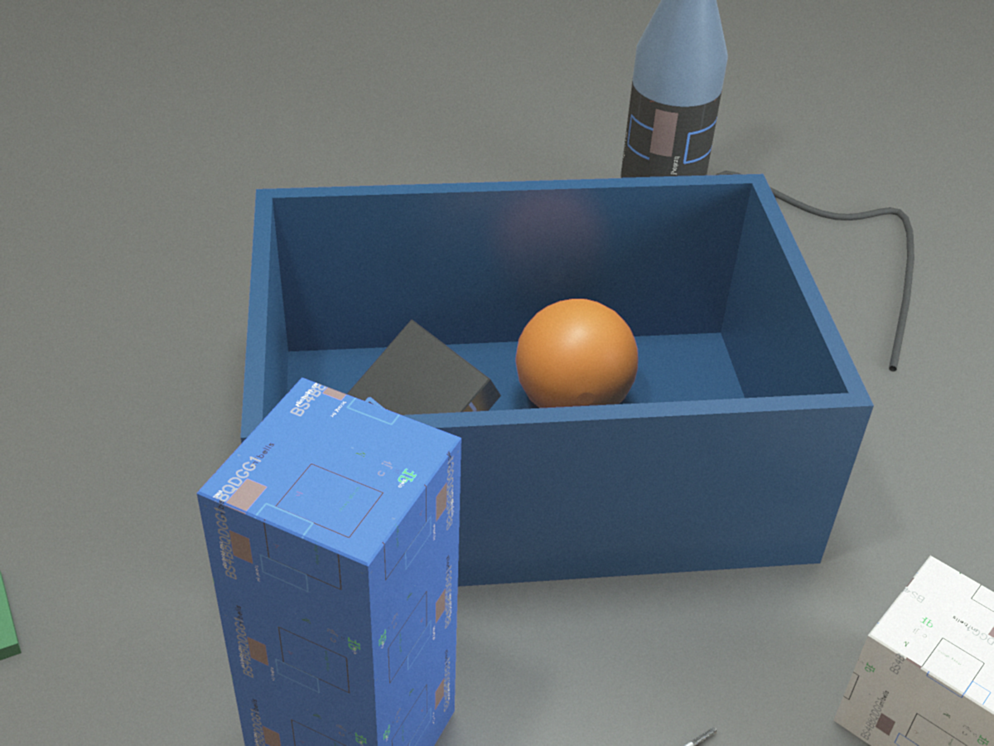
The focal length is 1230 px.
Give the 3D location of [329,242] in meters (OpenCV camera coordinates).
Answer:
(-0.099, -0.077, 0.726)

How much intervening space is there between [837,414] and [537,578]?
17.9 cm

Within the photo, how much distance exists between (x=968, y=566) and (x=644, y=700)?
0.677 ft

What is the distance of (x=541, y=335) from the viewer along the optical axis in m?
0.705

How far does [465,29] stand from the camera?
3.652ft

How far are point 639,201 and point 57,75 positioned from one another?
1.838ft

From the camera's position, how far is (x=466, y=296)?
76.5 cm

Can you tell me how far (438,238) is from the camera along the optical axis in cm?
73.2

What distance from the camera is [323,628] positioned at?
461 mm

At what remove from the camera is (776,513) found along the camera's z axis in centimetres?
63.9

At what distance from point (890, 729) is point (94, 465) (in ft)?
1.475

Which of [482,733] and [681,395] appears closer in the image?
[482,733]

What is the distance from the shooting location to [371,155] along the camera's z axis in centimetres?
95.5

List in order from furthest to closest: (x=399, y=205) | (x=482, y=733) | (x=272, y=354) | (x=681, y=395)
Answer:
(x=681, y=395), (x=399, y=205), (x=272, y=354), (x=482, y=733)

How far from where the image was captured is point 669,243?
0.754m

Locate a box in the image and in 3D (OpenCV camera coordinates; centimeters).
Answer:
(338, 573), at (-5.6, 7.0, 43.3)

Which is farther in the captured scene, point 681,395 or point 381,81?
point 381,81

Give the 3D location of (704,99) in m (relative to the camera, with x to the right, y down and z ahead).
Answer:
(0.135, -0.179, 0.803)
